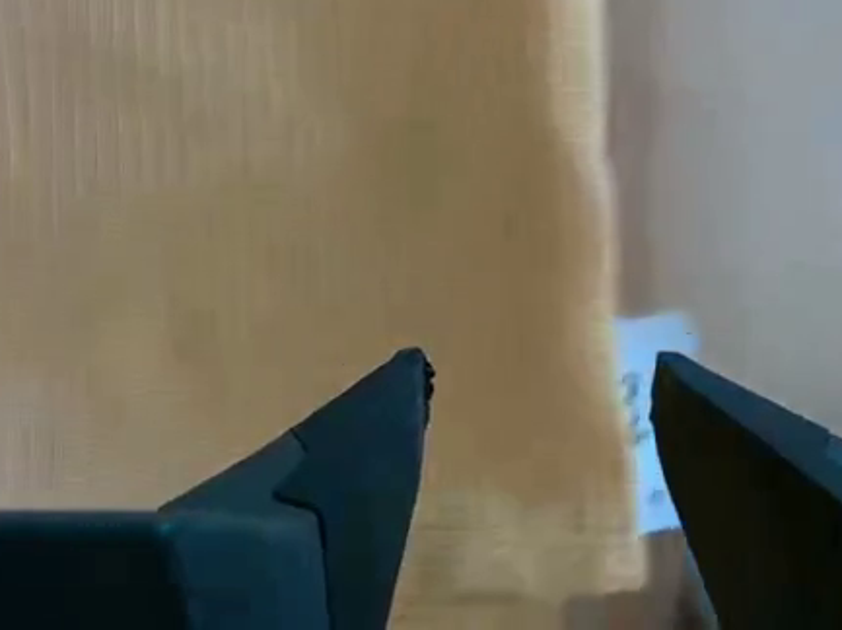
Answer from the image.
**How much lateral travel brings the tool tip in line with the white label seen at (648, 335) in millimeters? Roughly is fine. Tell me briefly.**
Measured left/right from the fingertips, the white label seen at (648, 335) sits 26mm right.

**How much lateral travel brings the tool tip in line with the cloth seen at (242, 179) in millimeters? Roughly is fine. Tell me briefly.**
Measured left/right from the fingertips, the cloth seen at (242, 179) sits 67mm left.

**What's the along-axis gap between the gripper tips and the cloth seen at (242, 179) in millimeters? Roughly is fine. Tell me briefly.**
The gripper's remaining advance to be level with the cloth seen at (242, 179) is 43mm.

